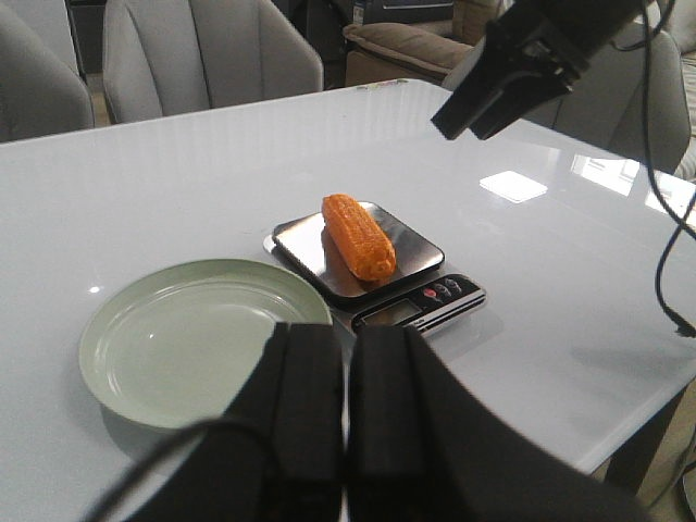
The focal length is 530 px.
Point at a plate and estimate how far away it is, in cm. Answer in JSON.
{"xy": [170, 348], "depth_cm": 44.6}
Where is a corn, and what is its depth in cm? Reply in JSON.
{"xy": [365, 249], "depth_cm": 47.0}
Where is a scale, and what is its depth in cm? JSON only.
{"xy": [424, 296], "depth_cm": 50.0}
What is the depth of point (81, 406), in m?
0.401
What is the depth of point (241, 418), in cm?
8.0
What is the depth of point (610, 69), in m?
1.054
